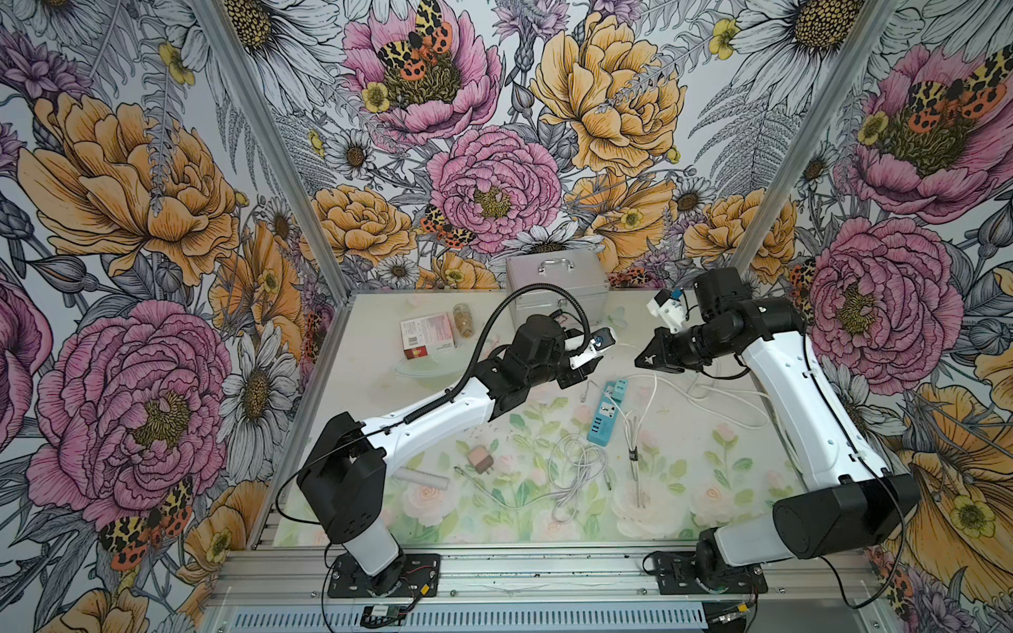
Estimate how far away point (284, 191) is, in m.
0.965
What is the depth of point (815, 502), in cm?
42.3
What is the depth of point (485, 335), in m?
0.625
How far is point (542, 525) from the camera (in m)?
0.817
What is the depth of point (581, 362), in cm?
68.4
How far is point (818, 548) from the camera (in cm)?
43.0
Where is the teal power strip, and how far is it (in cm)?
(601, 432), 91.8 cm
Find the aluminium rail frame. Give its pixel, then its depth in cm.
(231, 581), 79.7 cm
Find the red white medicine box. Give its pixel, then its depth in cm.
(418, 334), 108.1 cm
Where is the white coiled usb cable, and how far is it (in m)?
(572, 463), 0.894 m
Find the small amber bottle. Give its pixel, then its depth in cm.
(465, 320), 113.4 cm
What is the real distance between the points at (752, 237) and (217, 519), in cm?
139.6
